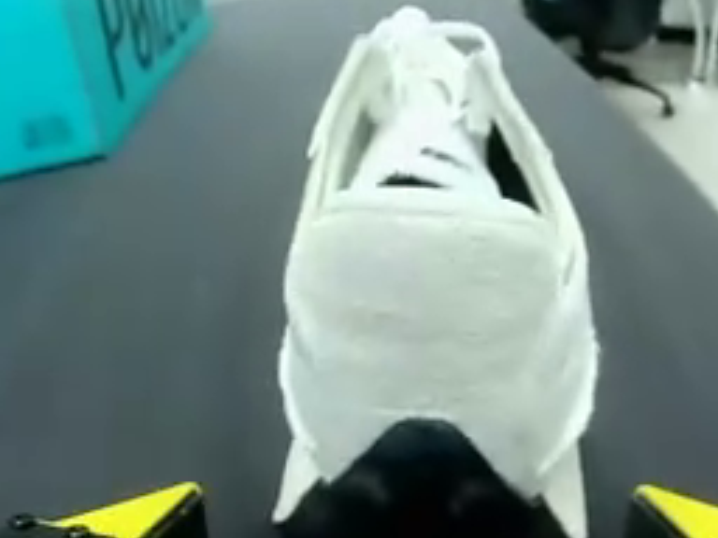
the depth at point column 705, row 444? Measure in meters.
It's 0.176 m away.
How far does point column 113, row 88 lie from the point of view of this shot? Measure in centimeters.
It's roughly 43.2 cm from the lens.
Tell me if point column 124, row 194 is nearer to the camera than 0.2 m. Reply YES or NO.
NO.
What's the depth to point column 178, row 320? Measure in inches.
Its depth is about 10.2 in.
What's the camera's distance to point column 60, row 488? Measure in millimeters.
187 mm or so.
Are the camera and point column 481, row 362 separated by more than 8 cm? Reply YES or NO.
YES.
